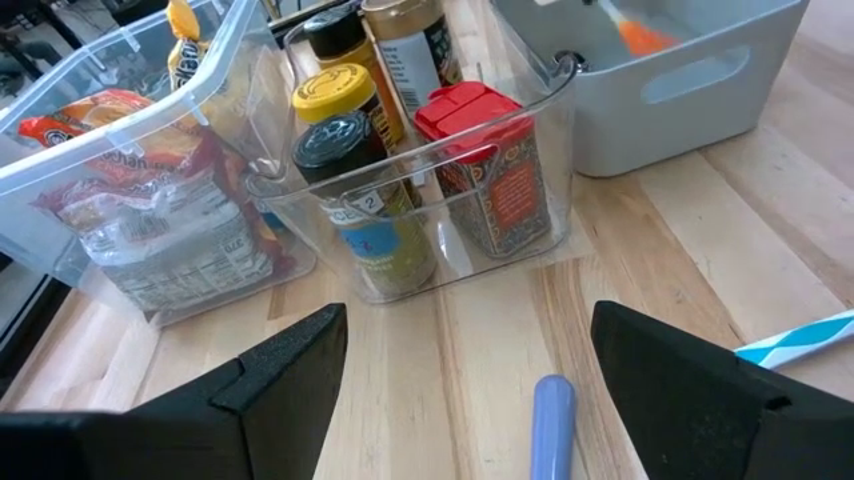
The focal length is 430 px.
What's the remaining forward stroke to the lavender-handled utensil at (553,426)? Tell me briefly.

5.2cm or so.

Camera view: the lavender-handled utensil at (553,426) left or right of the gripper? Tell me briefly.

Pretty sure it's right.

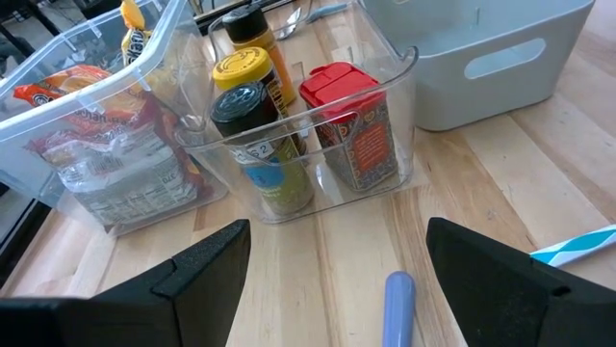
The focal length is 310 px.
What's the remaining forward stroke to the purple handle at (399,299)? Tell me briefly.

6.2cm or so.

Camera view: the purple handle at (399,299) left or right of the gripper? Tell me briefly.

Pretty sure it's right.

